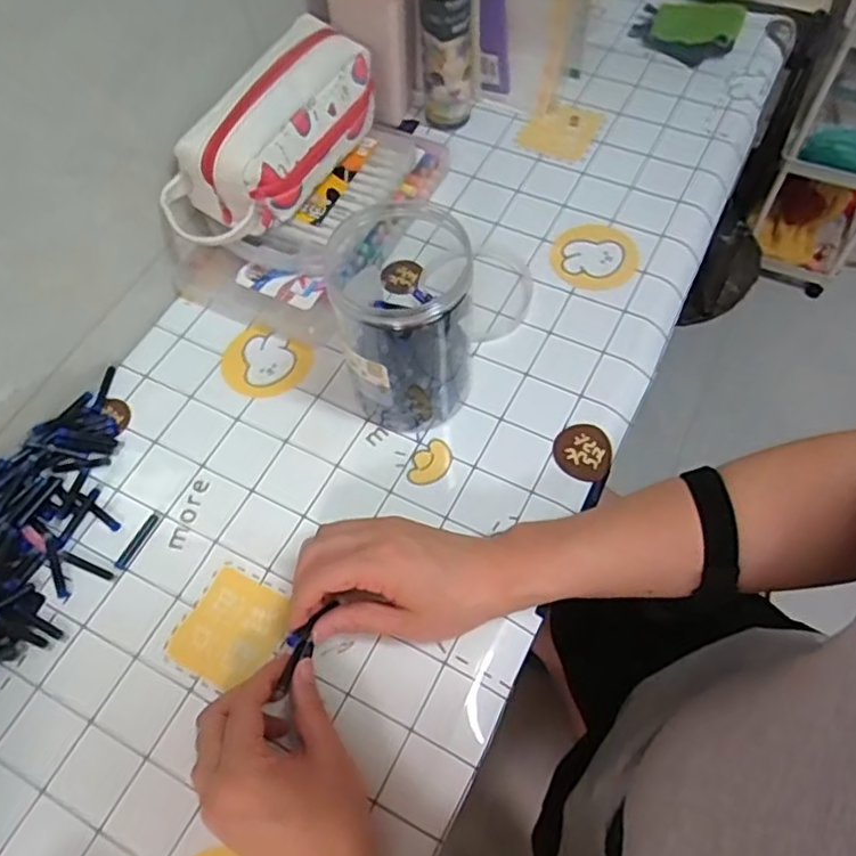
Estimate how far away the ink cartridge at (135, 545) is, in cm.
52.1
